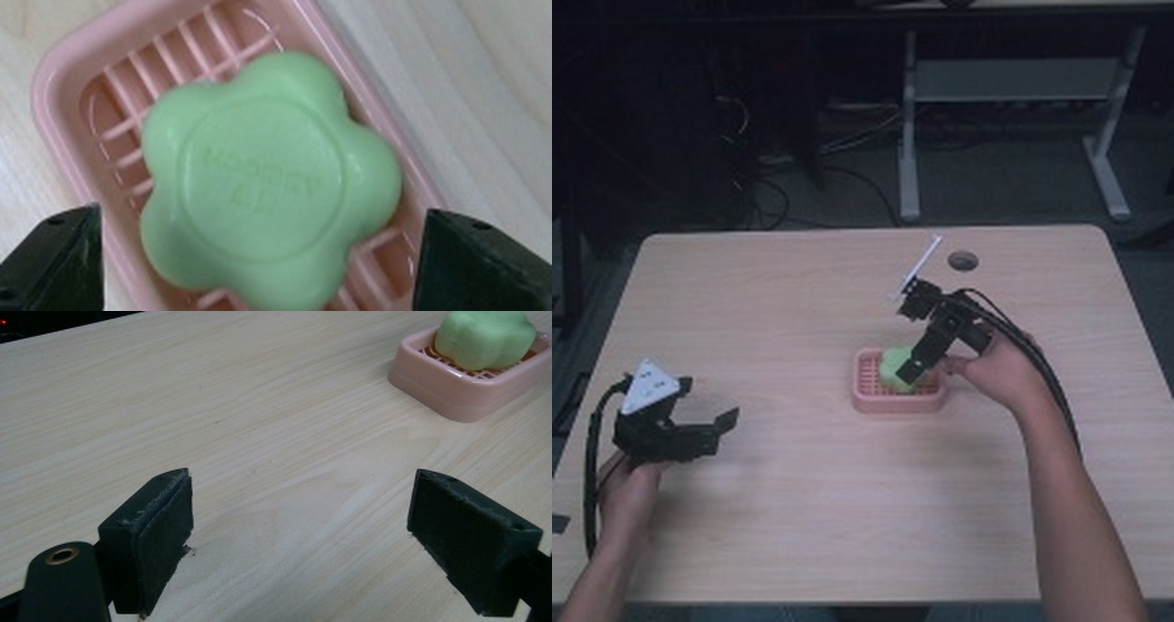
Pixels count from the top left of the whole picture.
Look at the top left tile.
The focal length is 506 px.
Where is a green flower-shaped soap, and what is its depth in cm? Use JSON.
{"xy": [265, 181], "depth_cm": 11.5}
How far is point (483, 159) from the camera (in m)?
0.16
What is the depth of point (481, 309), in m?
0.08
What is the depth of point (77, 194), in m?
0.14
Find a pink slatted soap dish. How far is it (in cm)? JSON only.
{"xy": [77, 51], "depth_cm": 14.2}
